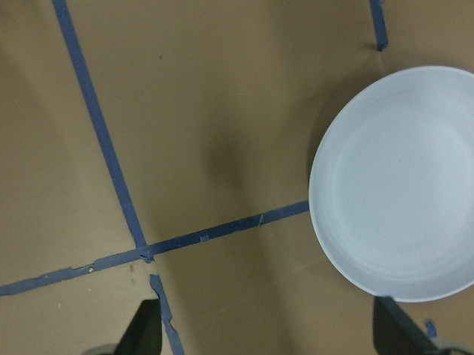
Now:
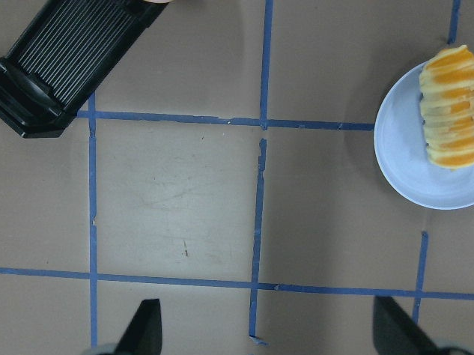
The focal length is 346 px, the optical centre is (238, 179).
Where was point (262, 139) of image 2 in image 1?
[152, 276]
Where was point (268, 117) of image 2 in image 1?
[149, 243]
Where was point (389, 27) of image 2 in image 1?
[284, 53]
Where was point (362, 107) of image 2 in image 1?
[284, 182]
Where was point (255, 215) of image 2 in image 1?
out of view
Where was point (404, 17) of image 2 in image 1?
[302, 32]
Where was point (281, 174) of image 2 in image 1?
[200, 315]
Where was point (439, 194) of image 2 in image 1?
[432, 266]
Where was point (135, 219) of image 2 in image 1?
out of view
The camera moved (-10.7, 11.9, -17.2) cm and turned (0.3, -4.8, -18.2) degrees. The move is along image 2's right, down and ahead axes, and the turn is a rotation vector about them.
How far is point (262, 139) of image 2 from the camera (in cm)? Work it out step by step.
Match in image 1: (152, 276)
Lens distortion: small
Corrected for the turn = (152, 276) rotated by (-0.3, 4.8, 18.2) degrees = (156, 249)
Shift in y = 249 - 139 = 110 px
Pixels from centre = 249 - 179 = 70 px
Depth = (focal length · move down - pixels from centre · move ahead) / shift = (346 · 11.9 - 70 · (-17.2)) / 110 = (4117.4 - (-1204)) / 110 = 5321.4 / 110 = 48.4 cm
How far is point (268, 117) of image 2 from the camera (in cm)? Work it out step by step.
Match in image 1: (149, 243)
Lens distortion: small
Corrected for the turn = (149, 243) rotated by (-0.3, 4.8, 18.2) degrees = (163, 218)
Shift in x = 163 - 268 = -105 px
Pixels from centre = 163 - 238 = -75 px
Depth = (focal length · move right - pixels from centre · move ahead) / shift = (346 · (-10.7) - (-75) · (-17.2)) / (-105) = (-3702.2 - 1290) / (-105) = -4992.2 / (-105) = 47.5 cm
